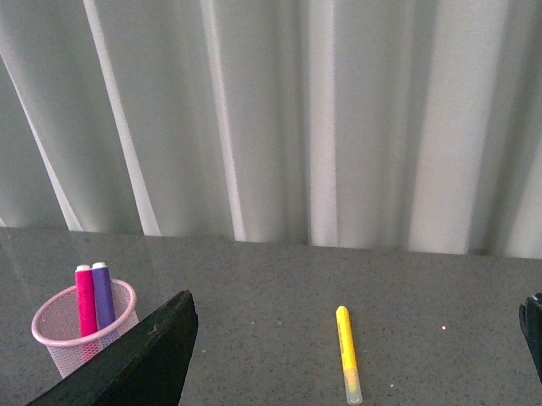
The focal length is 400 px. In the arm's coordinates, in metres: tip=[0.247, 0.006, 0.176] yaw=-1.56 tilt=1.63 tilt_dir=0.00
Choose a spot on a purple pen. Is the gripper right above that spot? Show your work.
Purple pen: pixel (101, 270)
Spot straight below the gripper: below the image
Error right in the image ≈ -0.233 m
Error up in the image ≈ 0.255 m
Image right, in the arm's axes = (cos(yaw), sin(yaw)) = (cos(-1.56), sin(-1.56)) = (0.011, -1.000)
Image up, in the arm's axes = (-sin(yaw), cos(yaw)) = (1.000, 0.011)
Move = error right × image right + error up × image up = -0.233 × (0.011, -1.000) + 0.255 × (1.000, 0.011) = (0.252, 0.236) m
Goal = tip + move = (0.247, 0.006) + (0.252, 0.236) = (0.499, 0.242) m
Distance to move = √(0.252² + 0.236²) = 0.345 m
Lined up (within 0.02 m)? 0.345 ≥ 0.02, so no
